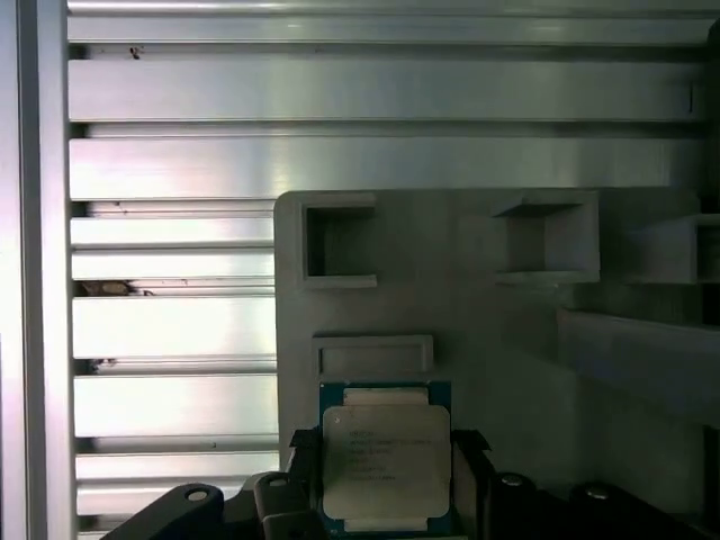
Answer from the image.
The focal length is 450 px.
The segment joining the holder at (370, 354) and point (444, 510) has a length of 8.0cm.
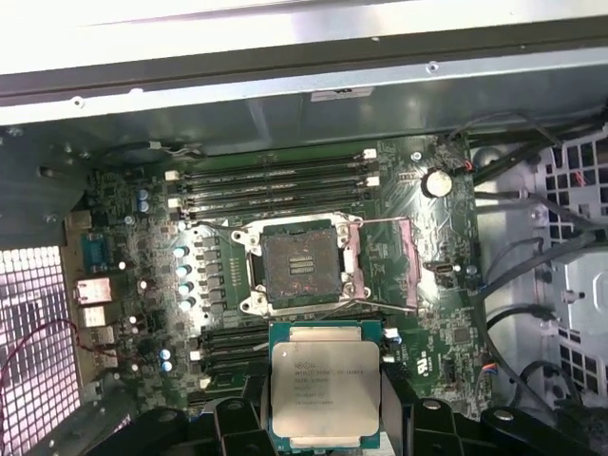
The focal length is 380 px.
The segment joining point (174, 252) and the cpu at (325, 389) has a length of 18.4cm.
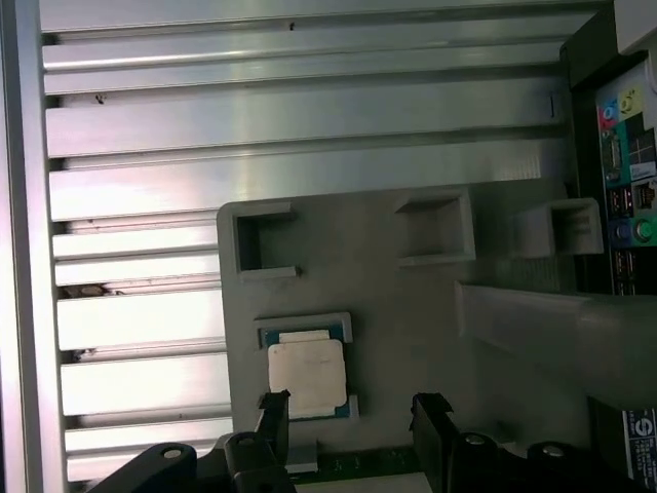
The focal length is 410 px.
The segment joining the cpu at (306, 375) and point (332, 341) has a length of 2.4cm.
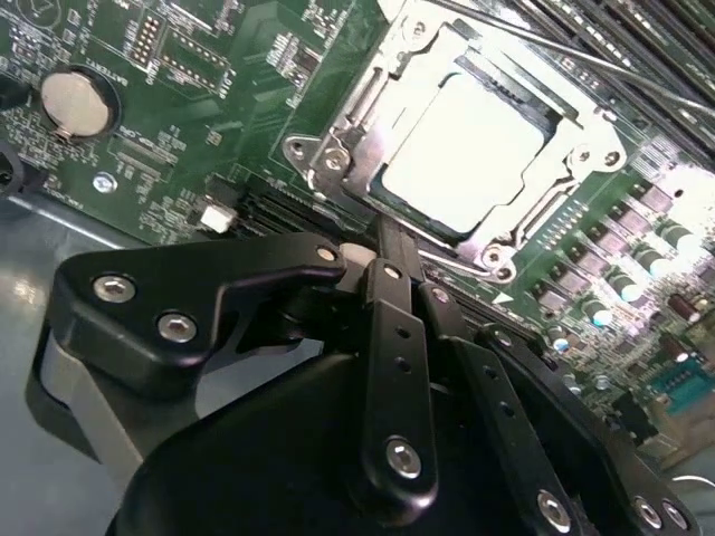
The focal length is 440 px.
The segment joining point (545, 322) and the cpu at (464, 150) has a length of 9.3cm.
